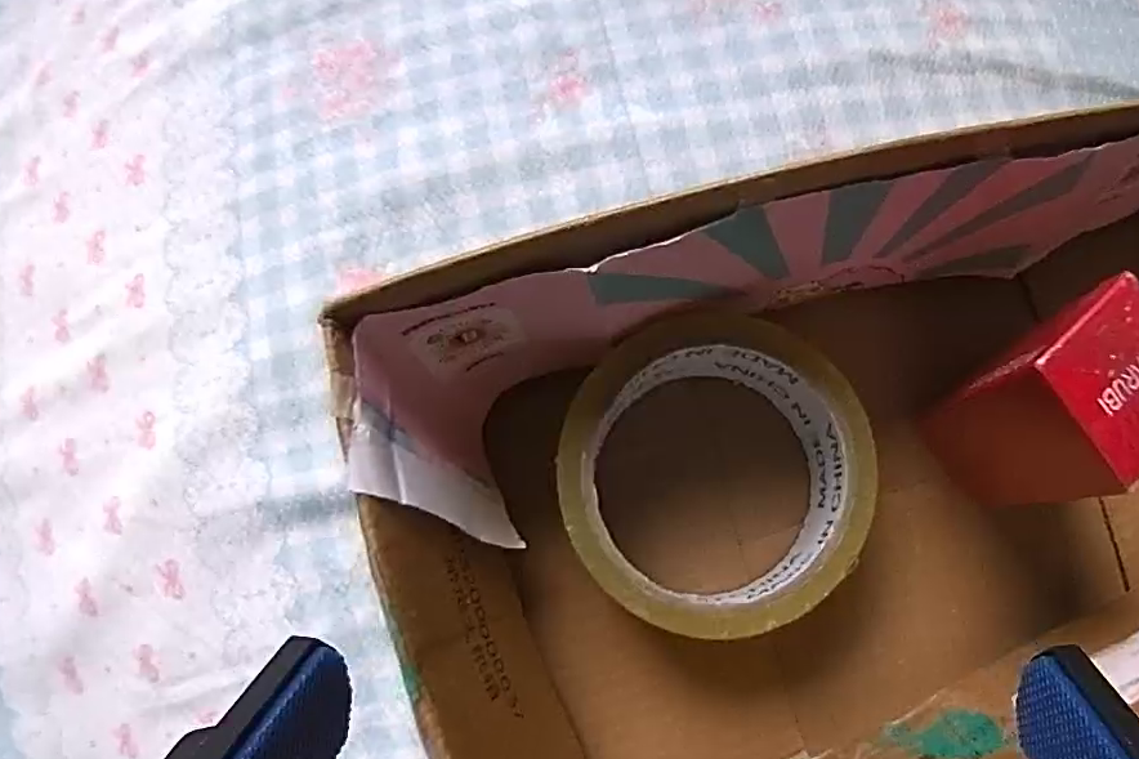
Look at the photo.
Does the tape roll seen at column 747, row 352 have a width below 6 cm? no
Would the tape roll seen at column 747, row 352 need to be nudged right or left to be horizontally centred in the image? left
